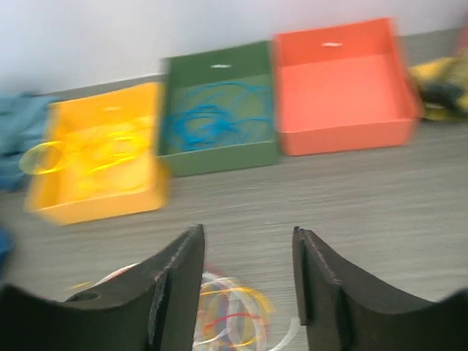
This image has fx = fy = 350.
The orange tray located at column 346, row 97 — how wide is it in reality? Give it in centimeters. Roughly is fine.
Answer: About 20 cm, judging by the image.
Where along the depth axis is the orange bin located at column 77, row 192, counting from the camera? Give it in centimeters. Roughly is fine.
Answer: Approximately 55 cm.
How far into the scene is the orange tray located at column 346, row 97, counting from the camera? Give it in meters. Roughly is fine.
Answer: Close to 0.55 m.
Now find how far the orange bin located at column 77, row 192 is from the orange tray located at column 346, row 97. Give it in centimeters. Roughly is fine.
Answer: Roughly 45 cm in a straight line.
